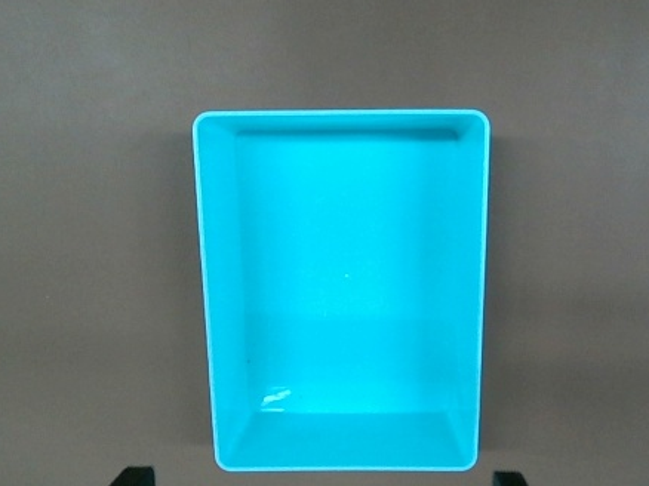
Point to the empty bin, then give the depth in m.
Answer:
(340, 114), 0.463 m

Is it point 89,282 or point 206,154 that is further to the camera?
point 89,282

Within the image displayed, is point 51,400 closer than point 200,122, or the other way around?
point 200,122

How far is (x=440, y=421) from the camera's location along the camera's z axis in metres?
0.564

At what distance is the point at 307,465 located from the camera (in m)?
0.501

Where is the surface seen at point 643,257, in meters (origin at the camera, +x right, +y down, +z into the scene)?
(0.313, 0.013, 0.538)

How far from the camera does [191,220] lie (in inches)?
22.67

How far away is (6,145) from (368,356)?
16.07 inches

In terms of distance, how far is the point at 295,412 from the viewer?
58.9cm

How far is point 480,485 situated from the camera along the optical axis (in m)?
0.588

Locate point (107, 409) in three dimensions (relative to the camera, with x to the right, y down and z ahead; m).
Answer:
(-0.229, 0.177, 0.613)

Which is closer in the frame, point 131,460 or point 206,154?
point 206,154

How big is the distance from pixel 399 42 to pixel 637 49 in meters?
0.220

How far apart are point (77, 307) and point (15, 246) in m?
0.085

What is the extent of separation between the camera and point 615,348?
55.3 cm

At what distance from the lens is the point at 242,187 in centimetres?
55.9

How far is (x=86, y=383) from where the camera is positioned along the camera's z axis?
2.003 feet

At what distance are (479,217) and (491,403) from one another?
0.217 meters
